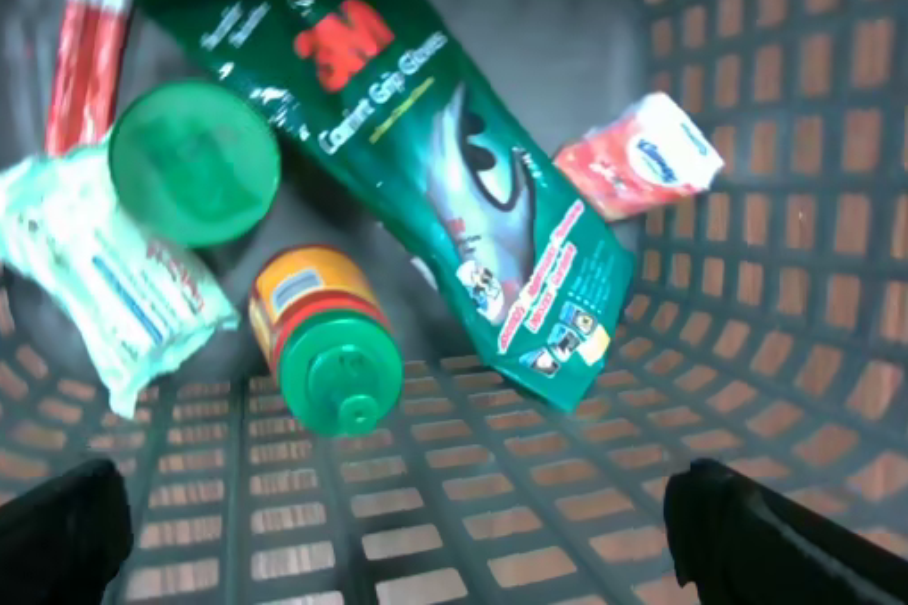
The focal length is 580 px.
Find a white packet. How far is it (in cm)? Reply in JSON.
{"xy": [141, 298], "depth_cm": 27.2}
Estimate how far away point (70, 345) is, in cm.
29.1
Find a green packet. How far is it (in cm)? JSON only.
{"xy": [327, 43], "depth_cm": 27.0}
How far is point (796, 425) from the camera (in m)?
0.244
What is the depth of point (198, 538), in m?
0.193
